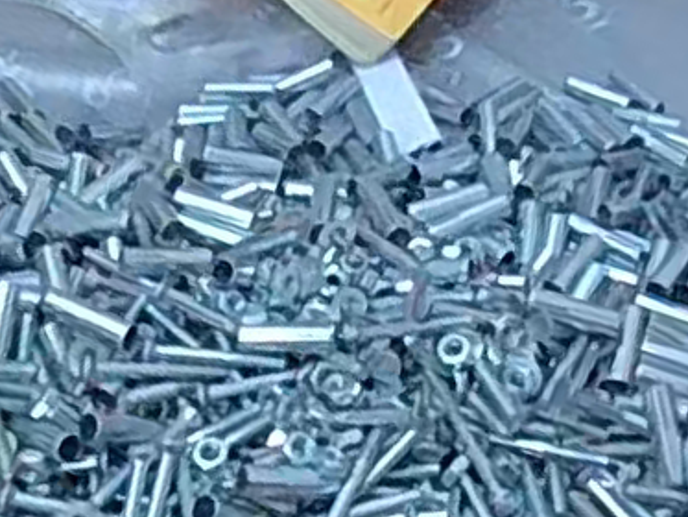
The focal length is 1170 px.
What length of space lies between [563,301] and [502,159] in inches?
4.75

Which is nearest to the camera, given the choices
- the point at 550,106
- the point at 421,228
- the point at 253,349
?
the point at 253,349

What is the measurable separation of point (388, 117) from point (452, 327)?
181 millimetres

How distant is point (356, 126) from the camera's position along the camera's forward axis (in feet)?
1.99

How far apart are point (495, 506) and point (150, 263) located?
7.01 inches

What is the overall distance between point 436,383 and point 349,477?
51 millimetres

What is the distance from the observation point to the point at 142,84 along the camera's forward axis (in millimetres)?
645

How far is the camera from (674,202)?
552mm

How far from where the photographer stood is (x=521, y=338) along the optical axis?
1.524 feet

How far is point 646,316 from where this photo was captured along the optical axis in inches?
19.18

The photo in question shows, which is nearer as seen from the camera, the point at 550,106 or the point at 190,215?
the point at 190,215

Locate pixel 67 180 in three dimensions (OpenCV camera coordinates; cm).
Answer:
(-13.4, -3.8, 56.9)

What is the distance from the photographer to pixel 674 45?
0.70 m

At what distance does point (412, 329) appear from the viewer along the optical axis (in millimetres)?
469

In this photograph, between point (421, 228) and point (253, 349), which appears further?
point (421, 228)

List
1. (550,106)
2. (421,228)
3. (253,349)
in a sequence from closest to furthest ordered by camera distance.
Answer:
1. (253,349)
2. (421,228)
3. (550,106)

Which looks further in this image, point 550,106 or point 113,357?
point 550,106

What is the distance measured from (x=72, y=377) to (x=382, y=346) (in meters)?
0.12

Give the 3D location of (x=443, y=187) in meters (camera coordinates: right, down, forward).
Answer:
(0.047, -0.034, 0.551)

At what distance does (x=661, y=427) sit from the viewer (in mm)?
455

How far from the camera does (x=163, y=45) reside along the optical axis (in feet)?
2.18

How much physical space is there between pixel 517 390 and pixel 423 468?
48 millimetres

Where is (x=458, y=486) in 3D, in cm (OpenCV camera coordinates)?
(4.3, 8.6, 44.1)
